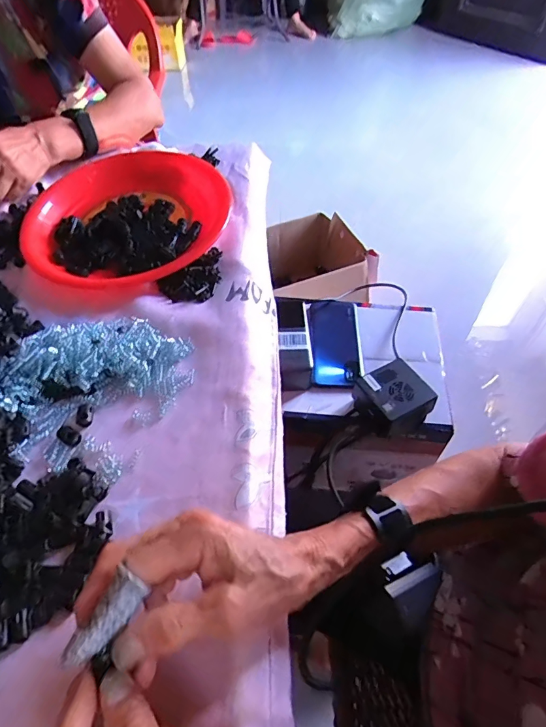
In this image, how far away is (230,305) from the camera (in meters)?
0.47

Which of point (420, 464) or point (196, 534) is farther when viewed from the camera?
point (420, 464)

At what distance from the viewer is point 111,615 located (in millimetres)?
225

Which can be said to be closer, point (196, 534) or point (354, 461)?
point (196, 534)

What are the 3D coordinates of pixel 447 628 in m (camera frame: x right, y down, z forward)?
(0.147, 0.223, 0.361)

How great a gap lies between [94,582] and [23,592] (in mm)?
91

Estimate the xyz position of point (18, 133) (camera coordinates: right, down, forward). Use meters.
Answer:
(-0.348, -0.315, 0.587)

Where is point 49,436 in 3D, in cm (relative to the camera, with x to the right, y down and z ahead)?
(-19.8, 6.5, 38.0)

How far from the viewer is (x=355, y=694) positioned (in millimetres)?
468

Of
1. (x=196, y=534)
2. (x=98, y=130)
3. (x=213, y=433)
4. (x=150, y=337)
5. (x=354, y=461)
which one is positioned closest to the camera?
(x=196, y=534)

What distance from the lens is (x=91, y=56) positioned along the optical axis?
0.70 metres

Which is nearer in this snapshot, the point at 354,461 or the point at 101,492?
the point at 101,492

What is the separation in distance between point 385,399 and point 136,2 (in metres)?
1.00

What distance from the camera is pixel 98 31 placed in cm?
69.0

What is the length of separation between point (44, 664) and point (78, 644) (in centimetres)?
9.5

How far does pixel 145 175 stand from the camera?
0.60 m

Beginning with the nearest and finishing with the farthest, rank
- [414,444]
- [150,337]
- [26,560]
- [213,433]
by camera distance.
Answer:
[26,560] → [213,433] → [150,337] → [414,444]

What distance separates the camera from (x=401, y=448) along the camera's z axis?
0.59m

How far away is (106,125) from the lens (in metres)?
0.74

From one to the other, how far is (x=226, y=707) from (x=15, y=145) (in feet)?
2.21

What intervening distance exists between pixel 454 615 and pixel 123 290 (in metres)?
0.45

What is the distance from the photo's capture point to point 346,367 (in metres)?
0.60

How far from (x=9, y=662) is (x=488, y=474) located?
376 mm
